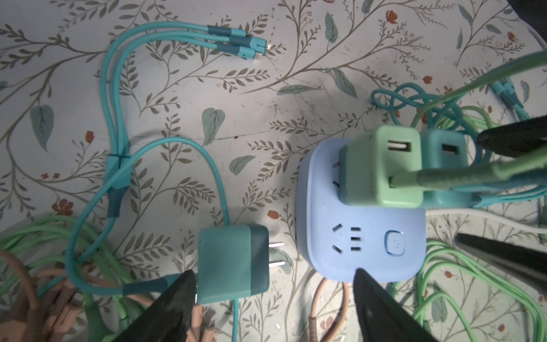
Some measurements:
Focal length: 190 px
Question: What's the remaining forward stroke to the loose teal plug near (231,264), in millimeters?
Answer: 24 mm.

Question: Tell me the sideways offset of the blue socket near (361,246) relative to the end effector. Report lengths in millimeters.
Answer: It's 64 mm right.

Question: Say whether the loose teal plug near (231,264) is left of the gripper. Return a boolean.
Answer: true

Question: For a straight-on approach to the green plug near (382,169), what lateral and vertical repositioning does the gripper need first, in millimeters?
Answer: 55 mm right and 45 mm up in the tool frame.

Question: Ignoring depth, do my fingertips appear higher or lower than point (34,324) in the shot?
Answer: The fingertips are higher in the shot.

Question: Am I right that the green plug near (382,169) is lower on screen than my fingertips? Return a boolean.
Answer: False.

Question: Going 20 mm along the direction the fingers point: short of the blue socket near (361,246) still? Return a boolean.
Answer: true

